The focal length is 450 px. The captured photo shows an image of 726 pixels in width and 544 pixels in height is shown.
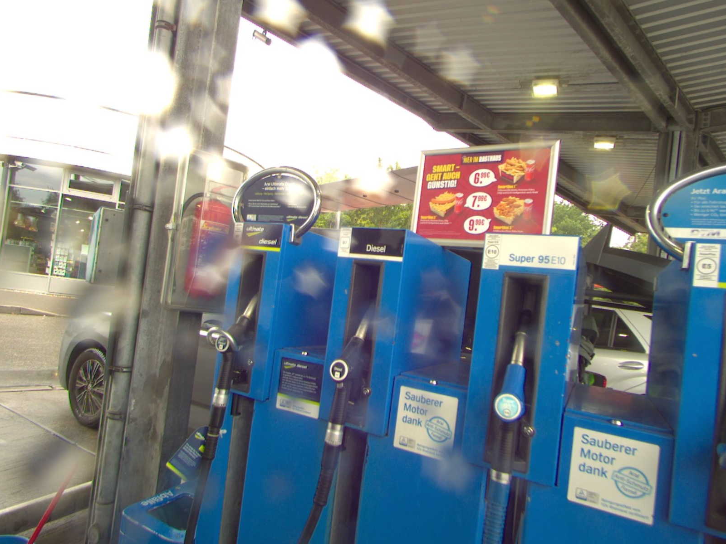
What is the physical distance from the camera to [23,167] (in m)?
12.4

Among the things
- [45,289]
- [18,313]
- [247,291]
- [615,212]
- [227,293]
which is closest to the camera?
[227,293]

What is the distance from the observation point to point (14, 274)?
12.5m

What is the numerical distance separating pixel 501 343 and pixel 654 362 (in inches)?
37.2

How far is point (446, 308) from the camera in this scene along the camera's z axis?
148 cm

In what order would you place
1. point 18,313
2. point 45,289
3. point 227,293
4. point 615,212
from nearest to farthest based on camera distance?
point 227,293 < point 18,313 < point 45,289 < point 615,212

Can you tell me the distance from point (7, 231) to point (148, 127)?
14.3 meters

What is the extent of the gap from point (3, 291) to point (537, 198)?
46.7 ft

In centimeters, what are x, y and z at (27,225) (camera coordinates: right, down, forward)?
(-1286, -170, 1663)

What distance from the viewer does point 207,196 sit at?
6.41 feet

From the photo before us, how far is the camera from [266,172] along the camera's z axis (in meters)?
1.45

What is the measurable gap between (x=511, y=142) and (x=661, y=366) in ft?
2.82

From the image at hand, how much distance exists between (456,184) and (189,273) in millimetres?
1047

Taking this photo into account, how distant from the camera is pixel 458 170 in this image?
1310 mm

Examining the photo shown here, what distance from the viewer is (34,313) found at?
9362mm

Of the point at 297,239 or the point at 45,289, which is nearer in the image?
the point at 297,239

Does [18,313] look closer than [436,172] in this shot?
No

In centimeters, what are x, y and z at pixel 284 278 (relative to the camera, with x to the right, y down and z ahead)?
(-26, 2, 145)

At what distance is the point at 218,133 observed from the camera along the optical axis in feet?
6.37

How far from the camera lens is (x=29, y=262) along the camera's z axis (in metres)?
13.1

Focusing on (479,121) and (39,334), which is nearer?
(479,121)

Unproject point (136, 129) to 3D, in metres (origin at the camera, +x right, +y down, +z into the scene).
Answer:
(-1.10, -0.66, 2.13)

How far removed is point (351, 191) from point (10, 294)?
31.6 ft
